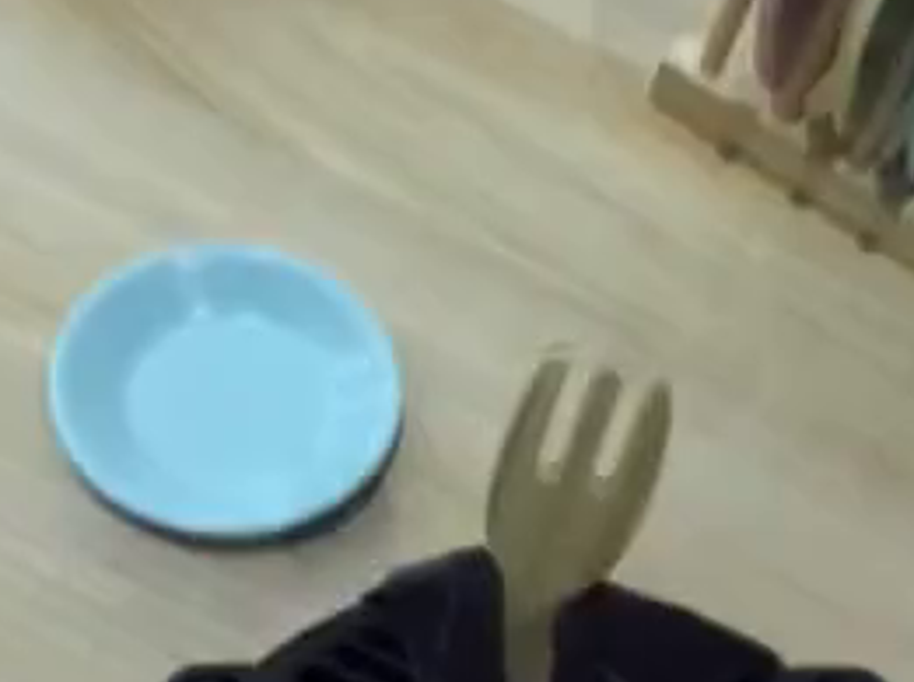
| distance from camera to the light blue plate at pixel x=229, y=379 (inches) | 11.9 |
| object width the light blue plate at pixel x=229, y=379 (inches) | 3.1 |
